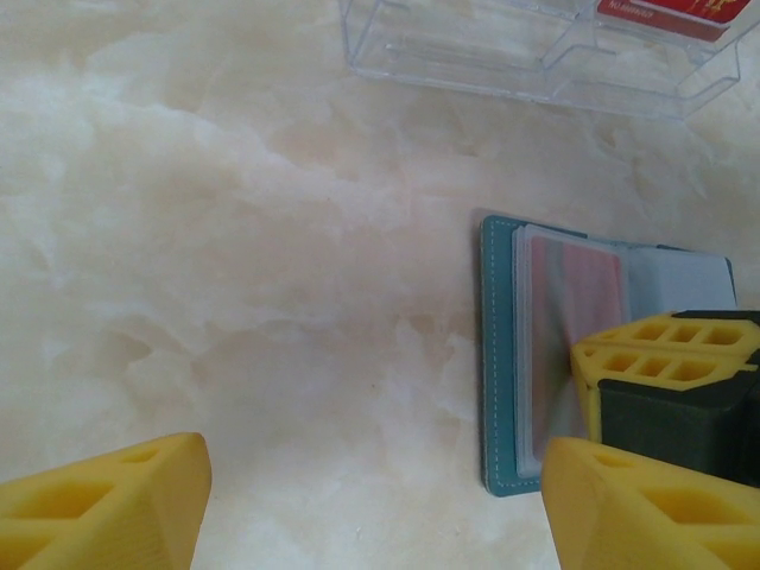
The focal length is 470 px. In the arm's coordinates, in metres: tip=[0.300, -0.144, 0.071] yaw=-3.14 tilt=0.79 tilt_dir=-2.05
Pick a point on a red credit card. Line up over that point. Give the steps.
Red credit card: at (708, 35)
Spot straight below the gripper: (295, 436)
Error right in the picture: about 0.193 m
Error up in the picture: about 0.191 m
Picture right, in the arm's axes = (cos(yaw), sin(yaw)) = (cos(-3.14), sin(-3.14)) = (-1.000, -0.002)
Picture up, in the arm's axes = (-sin(yaw), cos(yaw)) = (0.002, -1.000)
Move = error right * picture right + error up * picture up = 0.193 * (-1.000, -0.002) + 0.191 * (0.002, -1.000) = (-0.193, -0.191) m
Target = tip + move = (0.300, -0.144) + (-0.193, -0.191) = (0.107, -0.335) m
Distance to move = sqrt((-0.193)^2 + (-0.191)^2) = 0.272 m
Lined up before the move (within 0.02 m)? 0.272 >= 0.02, so no
